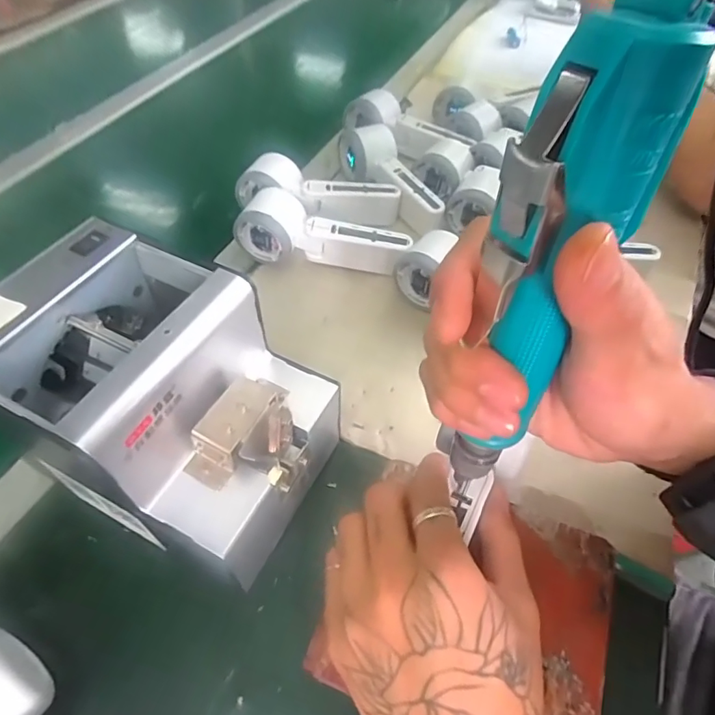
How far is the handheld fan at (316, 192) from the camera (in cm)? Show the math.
Edges: (237, 179), (399, 202)
Physical span ≈ 17.3 cm
Apparent span = √((399 - 237)² + (202 - 179)²) = 164 px
Focal length ≈ 490 px
Distance = focal length × physical span / apparent span = 490 × 17.3 / 164 = 51.7 cm
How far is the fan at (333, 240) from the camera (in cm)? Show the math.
Edges: (238, 214), (393, 271)
Physical span ≈ 16.3 cm
Apparent span = √((393 - 238)² + (271 - 214)²) = 165 px
Distance = focal length × physical span / apparent span = 490 × 16.3 / 165 = 48.4 cm
